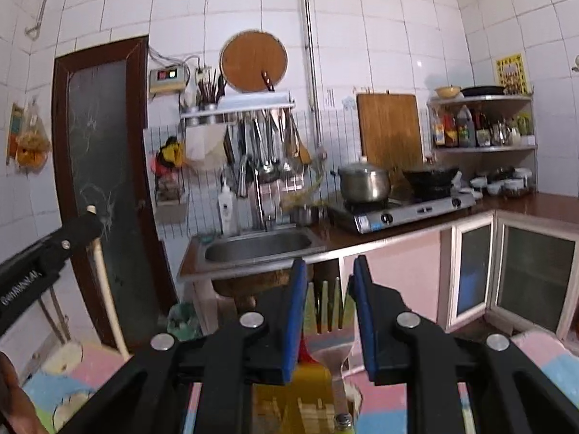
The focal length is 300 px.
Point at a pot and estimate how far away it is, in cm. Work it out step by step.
Location: (365, 182)
Opposite edges: (340, 185), (389, 175)
Size in the image = sqrt((389 - 340)^2 + (185 - 175)^2) = 50 px
Actual size: about 23.3 cm
Depth = focal length * actual size / size in the image = 300 * 23.3 / 50 = 139.8 cm
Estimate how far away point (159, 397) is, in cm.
4.4
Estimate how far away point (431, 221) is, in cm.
133.4
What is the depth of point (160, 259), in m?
1.415
